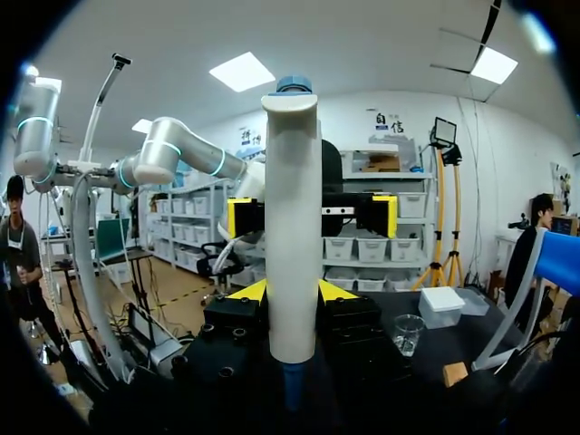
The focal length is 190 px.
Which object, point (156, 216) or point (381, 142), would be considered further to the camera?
point (156, 216)

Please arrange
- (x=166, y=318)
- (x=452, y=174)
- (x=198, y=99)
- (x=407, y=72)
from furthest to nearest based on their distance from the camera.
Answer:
(x=198, y=99) → (x=452, y=174) → (x=407, y=72) → (x=166, y=318)

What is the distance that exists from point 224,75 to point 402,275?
3.033 metres

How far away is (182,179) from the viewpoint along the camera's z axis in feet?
9.741

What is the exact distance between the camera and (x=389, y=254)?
66.47 inches

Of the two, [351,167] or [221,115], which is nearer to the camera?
[351,167]

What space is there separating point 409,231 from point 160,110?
401.3 cm

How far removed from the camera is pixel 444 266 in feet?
4.688

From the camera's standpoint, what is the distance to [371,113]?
6.828ft

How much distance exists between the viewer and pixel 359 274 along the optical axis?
76.03 inches

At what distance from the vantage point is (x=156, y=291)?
1154 millimetres

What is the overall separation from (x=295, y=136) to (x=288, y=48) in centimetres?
207.8

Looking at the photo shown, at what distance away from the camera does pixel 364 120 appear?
2114mm

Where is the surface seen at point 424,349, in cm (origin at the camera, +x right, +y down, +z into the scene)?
(28.0, 29.5, 25.4)

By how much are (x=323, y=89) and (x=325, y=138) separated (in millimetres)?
703

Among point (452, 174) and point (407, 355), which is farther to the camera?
point (452, 174)

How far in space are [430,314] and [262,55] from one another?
231.9cm

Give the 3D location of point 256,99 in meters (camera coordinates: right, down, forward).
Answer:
(-0.537, -1.636, 2.417)

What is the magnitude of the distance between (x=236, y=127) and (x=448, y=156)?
3.046 m

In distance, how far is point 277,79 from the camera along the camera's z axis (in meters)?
1.955

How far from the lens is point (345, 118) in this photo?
2.206 meters

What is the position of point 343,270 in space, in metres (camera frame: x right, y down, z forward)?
(0.553, 0.652, 1.991)

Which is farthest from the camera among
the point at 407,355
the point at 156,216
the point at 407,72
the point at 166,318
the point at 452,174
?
the point at 156,216
